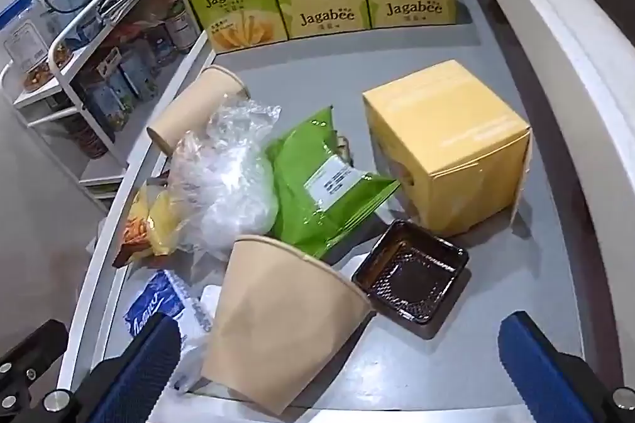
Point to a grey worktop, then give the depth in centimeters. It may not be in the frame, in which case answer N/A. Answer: [488, 342], 21.3cm
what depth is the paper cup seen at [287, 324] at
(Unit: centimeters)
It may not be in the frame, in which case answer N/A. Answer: 20.0
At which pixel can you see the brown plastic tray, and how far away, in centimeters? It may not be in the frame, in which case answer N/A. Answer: [412, 280], 23.2cm
